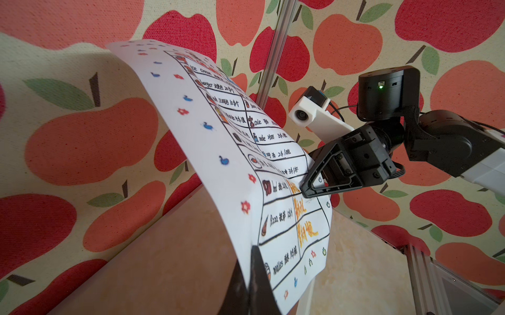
- the hand-drawn menu at <251, 164> forward separation from the fingertips along the approach axis: 3.6 cm.
- Fingers up or down in cam image for the hand-drawn menu at <251, 164>: Up.
